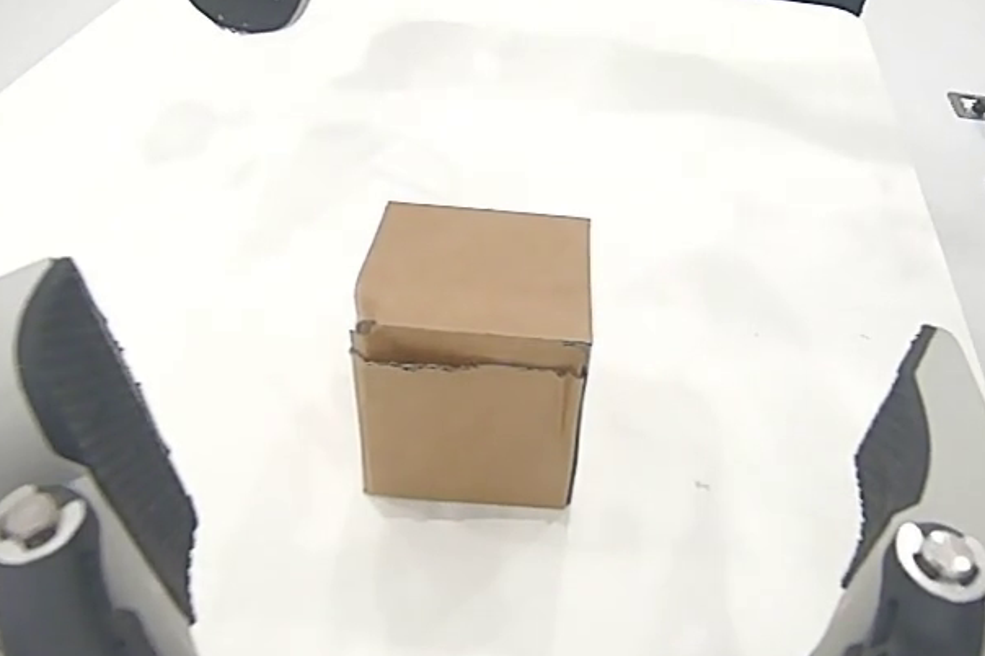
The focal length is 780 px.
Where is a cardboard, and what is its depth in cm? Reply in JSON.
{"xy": [470, 338], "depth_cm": 23.9}
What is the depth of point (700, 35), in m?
0.606
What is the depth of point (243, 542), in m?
0.285
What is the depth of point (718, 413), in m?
0.334
